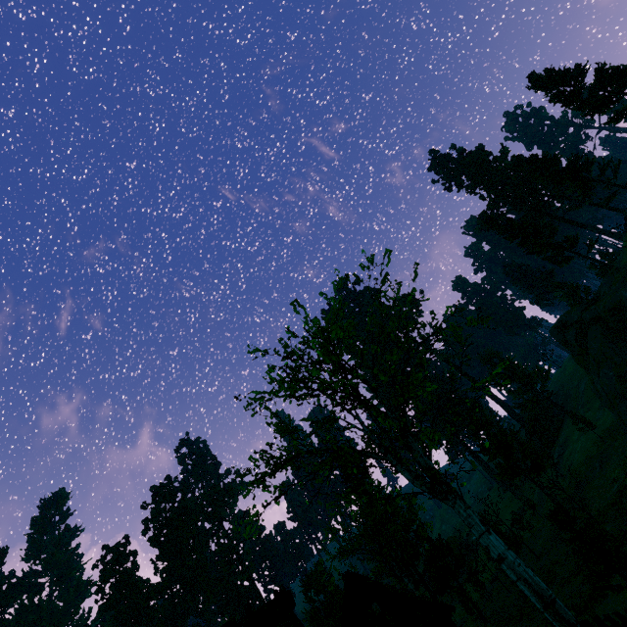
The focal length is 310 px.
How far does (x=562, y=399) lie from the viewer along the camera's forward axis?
59.5 m

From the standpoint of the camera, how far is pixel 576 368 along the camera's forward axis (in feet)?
194

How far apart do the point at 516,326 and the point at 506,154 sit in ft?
135

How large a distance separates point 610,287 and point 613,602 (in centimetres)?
3090

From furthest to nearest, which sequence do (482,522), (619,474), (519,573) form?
(619,474) → (482,522) → (519,573)

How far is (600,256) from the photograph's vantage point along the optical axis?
2058 inches

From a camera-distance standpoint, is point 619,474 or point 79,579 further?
point 79,579

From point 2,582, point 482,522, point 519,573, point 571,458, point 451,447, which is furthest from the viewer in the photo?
point 2,582

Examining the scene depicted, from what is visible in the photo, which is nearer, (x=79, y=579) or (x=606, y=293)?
(x=606, y=293)

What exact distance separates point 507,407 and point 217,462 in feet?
223

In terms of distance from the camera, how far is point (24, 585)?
228ft

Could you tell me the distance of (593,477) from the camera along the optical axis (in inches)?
1216

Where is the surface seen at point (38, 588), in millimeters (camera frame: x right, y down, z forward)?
(-61305, 61305, 69938)

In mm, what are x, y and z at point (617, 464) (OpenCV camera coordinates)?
(26486, 13179, 27297)

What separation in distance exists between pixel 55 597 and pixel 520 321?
129332 millimetres

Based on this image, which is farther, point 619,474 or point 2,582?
point 2,582

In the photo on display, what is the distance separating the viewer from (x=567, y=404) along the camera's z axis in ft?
185

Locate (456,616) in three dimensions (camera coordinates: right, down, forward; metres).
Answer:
(19.67, 41.83, 43.25)

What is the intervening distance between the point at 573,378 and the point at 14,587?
126 metres

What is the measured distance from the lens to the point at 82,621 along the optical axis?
2628 inches

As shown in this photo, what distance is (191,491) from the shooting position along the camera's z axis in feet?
243

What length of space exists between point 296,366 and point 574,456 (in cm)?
4300

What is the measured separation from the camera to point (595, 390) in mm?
34531
